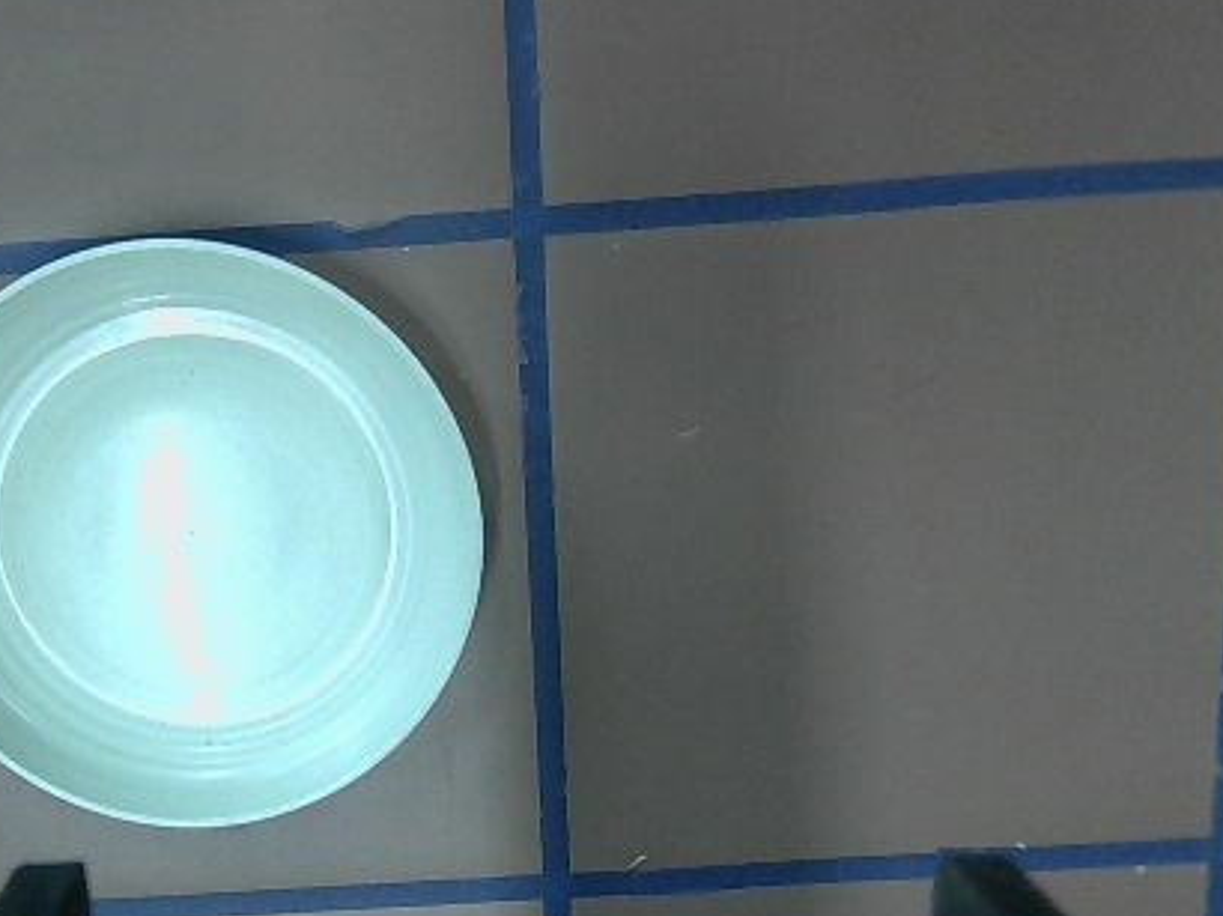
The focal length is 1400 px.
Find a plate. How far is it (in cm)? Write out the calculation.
Location: (183, 523)
Endpoints: (181, 240), (181, 824)
Apparent span = 824 - 240 = 584 px
Actual span ≈ 19.7 cm
Distance = focal length * actual span / apparent span = 1400 * 19.7 / 584 = 47.2 cm
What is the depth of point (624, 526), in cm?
47.8
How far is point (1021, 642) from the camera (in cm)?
48.4
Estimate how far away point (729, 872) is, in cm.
50.5
